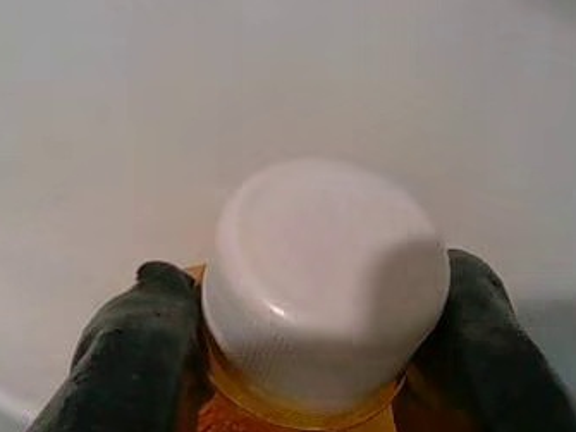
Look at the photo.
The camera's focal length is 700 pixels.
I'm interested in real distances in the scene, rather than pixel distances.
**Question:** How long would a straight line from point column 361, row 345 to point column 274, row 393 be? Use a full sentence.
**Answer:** The estimated distance from point column 274, row 393 to point column 361, row 345 is 14 mm.

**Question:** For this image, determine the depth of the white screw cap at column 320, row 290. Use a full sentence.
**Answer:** From the lens, the white screw cap at column 320, row 290 is about 76 mm away.

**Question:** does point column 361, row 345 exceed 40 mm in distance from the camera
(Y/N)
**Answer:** Y

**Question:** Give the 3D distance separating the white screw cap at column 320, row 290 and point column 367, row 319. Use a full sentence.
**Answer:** Measured point to point, the white screw cap at column 320, row 290 and point column 367, row 319 are 6 mm apart.

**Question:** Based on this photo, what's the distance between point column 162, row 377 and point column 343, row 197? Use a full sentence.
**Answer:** The vector from point column 162, row 377 to point column 343, row 197 has a length of 31 mm.

